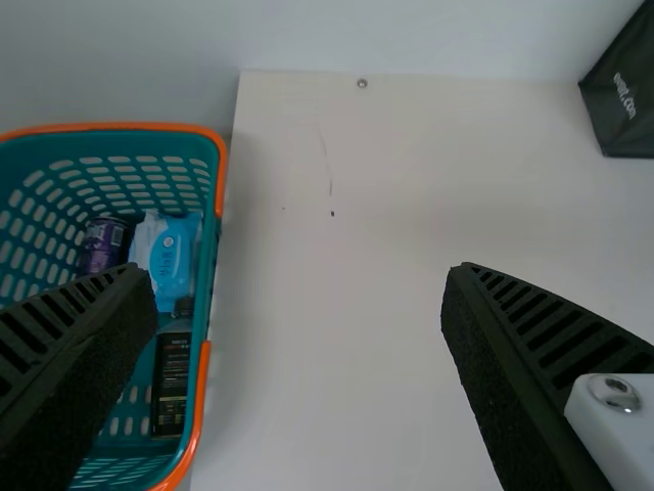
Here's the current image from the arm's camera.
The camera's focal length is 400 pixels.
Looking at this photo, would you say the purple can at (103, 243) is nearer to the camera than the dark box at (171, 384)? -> No
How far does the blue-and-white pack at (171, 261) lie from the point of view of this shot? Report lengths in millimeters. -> Approximately 490 mm.
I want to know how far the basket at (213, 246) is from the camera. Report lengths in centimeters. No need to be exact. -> Its depth is about 38 cm.
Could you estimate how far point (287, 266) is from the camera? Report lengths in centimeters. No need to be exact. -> Depth: 43 cm.
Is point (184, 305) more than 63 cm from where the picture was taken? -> No
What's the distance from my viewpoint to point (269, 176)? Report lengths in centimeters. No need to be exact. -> Its depth is about 48 cm.
